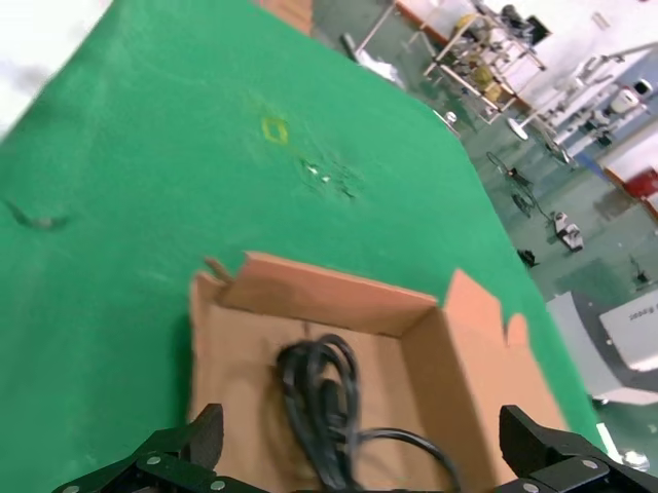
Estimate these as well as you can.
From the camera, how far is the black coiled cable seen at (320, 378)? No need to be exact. ~25 cm
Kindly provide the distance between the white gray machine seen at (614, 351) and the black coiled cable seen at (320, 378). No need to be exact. ~226 cm
